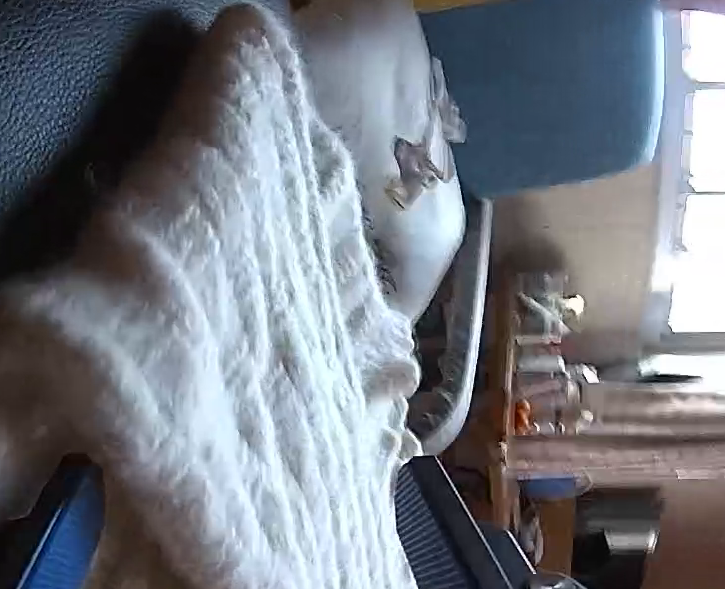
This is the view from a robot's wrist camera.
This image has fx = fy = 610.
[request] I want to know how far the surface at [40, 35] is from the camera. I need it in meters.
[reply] 0.107
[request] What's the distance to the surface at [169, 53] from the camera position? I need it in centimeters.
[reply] 15.3
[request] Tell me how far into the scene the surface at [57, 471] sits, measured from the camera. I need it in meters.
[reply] 0.091
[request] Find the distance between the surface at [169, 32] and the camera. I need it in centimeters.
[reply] 15.4
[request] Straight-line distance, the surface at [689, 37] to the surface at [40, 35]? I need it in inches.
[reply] 52.3
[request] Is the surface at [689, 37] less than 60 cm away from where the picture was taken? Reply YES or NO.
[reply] NO.
